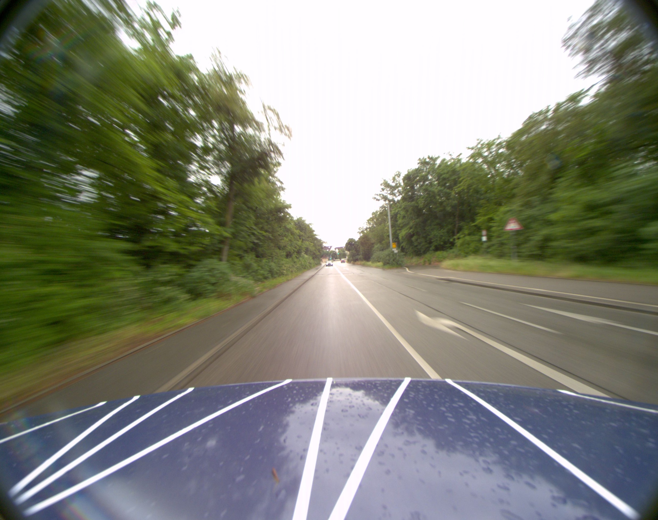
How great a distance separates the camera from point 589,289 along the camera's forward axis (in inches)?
321

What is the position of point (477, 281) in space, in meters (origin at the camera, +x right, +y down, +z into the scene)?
(8.02, 1.01, 12.57)

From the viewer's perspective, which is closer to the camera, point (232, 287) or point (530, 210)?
point (232, 287)

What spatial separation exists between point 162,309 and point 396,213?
44.9 meters

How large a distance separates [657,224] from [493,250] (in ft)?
34.1

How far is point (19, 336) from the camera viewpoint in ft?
13.1

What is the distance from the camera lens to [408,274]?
20.9 metres

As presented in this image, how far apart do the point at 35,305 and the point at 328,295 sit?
8515 mm

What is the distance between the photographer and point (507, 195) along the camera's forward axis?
2399 cm

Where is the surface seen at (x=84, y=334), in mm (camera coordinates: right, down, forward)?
(-4518, 1321, 4248)

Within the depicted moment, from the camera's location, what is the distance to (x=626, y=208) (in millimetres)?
8697

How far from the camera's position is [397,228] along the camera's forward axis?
151 ft

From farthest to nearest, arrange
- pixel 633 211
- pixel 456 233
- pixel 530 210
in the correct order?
pixel 456 233 → pixel 530 210 → pixel 633 211

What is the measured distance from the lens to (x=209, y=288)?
9.13m

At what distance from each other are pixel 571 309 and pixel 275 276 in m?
16.9

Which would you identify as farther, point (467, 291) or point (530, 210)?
point (530, 210)

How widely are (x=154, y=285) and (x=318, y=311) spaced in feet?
16.4

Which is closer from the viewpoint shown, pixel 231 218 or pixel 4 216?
pixel 4 216

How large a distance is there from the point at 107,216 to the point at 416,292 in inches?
468

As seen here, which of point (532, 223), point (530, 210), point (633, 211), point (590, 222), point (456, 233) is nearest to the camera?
point (633, 211)

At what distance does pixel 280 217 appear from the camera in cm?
2025

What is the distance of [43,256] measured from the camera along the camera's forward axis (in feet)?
15.6

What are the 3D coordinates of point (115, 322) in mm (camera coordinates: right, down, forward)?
(-4808, 1342, 5164)
